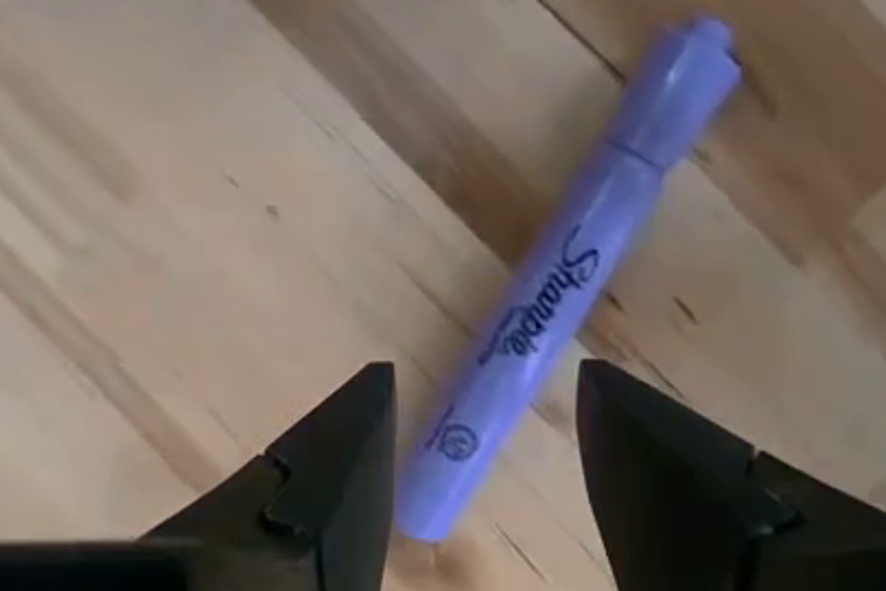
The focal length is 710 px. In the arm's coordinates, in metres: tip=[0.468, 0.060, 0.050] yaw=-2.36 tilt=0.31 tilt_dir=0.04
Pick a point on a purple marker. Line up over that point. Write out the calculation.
Purple marker: at (565, 290)
Going straight down, the gripper lands at: (521, 333)
Error right in the image ≈ 0.008 m
Error up in the image ≈ 0.009 m
Image right, in the arm's axes = (cos(yaw), sin(yaw)) = (cos(-2.36), sin(-2.36)) = (-0.710, -0.704)
Image up, in the arm's axes = (-sin(yaw), cos(yaw)) = (0.704, -0.710)
Move = error right · image right + error up · image up = 0.008 · (-0.710, -0.704) + 0.009 · (0.704, -0.710) = (0.001, -0.012) m
Target = tip + move = (0.468, 0.060) + (0.001, -0.012) = (0.469, 0.048) m
Distance to move = √(0.001² + (-0.012)²) = 0.012 m
Already lined up (within 0.02 m)? 0.012 < 0.02, so yes
